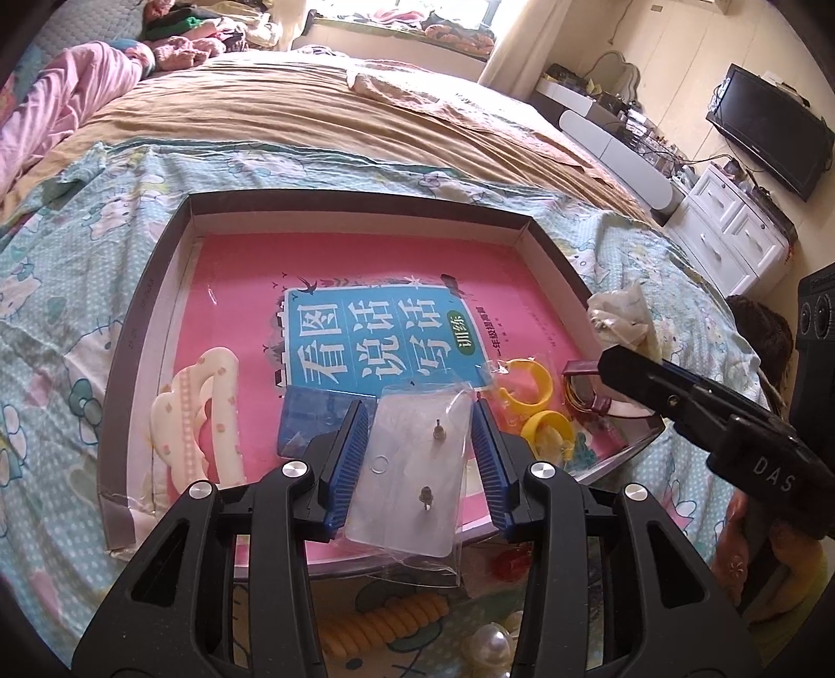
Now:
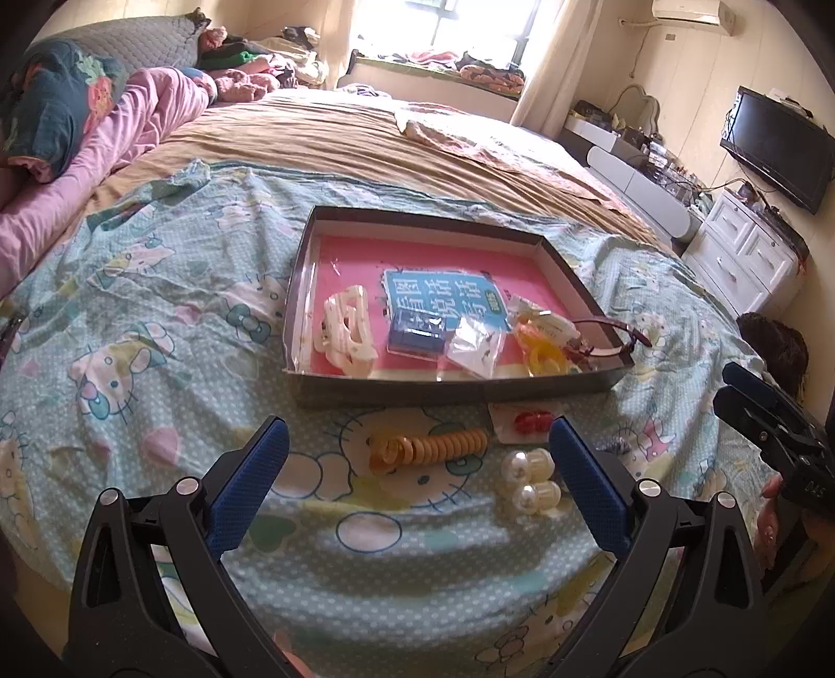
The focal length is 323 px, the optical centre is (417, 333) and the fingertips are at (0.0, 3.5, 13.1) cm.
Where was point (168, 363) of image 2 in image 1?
[23, 477]
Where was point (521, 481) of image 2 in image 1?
[498, 666]
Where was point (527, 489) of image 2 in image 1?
[507, 677]
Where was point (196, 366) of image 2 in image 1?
[44, 489]
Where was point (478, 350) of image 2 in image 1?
[427, 439]
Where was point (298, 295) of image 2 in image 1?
[138, 361]
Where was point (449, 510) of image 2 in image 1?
out of view
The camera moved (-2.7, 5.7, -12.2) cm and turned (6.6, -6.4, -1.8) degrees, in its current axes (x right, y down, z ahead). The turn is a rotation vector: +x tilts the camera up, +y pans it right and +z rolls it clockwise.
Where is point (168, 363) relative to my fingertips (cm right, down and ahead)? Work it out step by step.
Same point in image 1: (23, 477)
Lens distortion: too large to triangulate
Estimated depth ~ 18.9 cm
Right of the camera ~ -18.8 cm
Down from the camera ~ 2.3 cm
Offset = (right, down, depth) - fingertips = (-18.8, 2.3, 18.9) - (0.0, 3.5, 13.1) = (-18.8, -1.2, 5.8) cm
Would closing now pinch that exact spot? no
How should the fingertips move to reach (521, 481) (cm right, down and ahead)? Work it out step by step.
Same point in image 1: (498, 666)
Lens distortion: too large to triangulate
Estimated depth ~ 17.5 cm
Right of the camera ~ 6.4 cm
Down from the camera ~ 9.1 cm
Offset = (right, down, depth) - fingertips = (6.4, 9.1, 17.5) - (0.0, 3.5, 13.1) = (6.4, 5.6, 4.4) cm
Would closing now pinch that exact spot? no
